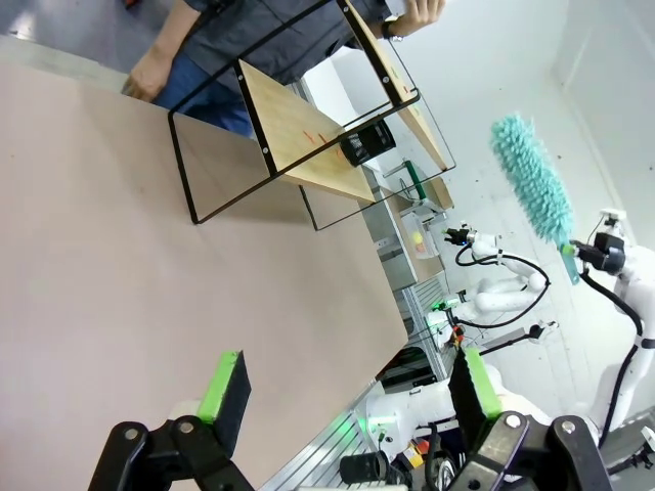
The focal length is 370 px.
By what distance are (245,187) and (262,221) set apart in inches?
2.87

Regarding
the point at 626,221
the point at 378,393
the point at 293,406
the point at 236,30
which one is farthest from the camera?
the point at 626,221

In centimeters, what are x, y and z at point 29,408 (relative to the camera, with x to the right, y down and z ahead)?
(-26.5, 14.0, 23.0)

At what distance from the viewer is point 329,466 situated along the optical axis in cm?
78.1

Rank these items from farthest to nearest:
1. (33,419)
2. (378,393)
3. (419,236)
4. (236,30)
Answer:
(419,236) > (378,393) > (236,30) > (33,419)

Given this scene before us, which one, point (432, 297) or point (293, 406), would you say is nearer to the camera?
point (293, 406)

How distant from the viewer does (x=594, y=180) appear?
2.807 m

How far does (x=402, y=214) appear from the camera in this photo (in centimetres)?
223.0

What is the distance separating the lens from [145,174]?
470 millimetres

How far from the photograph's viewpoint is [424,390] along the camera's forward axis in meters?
1.001

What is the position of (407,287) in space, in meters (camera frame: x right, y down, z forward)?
(0.482, 0.222, 2.186)

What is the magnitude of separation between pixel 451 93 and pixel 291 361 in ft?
10.484

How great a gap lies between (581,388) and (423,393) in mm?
3104

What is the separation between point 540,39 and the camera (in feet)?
7.619

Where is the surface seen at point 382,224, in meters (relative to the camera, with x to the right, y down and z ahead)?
(0.334, -0.161, 2.240)

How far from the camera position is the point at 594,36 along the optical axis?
1.944 m

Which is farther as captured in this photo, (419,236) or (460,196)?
(460,196)

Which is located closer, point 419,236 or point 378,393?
point 378,393

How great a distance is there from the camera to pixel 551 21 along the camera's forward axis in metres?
2.087

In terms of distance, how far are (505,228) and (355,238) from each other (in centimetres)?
273.7

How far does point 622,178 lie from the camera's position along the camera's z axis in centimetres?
253.2

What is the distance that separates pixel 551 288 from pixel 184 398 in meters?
3.532

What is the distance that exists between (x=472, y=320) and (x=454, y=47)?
199.1 centimetres
